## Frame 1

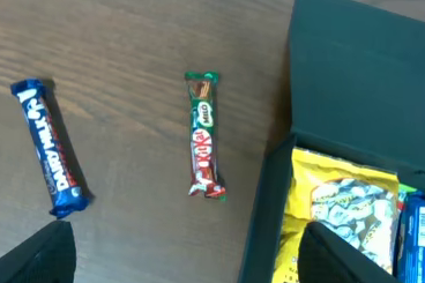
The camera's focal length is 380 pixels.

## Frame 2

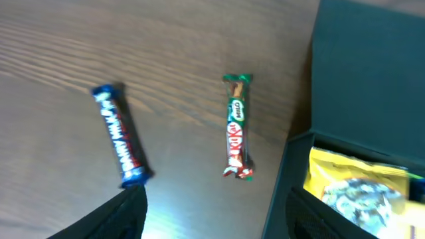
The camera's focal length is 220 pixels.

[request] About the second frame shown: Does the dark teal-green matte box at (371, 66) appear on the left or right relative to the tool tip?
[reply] Right.
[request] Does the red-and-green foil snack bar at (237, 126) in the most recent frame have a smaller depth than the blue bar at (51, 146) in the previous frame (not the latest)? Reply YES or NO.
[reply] YES.
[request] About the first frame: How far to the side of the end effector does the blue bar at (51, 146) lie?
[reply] Left: 12.5 cm.
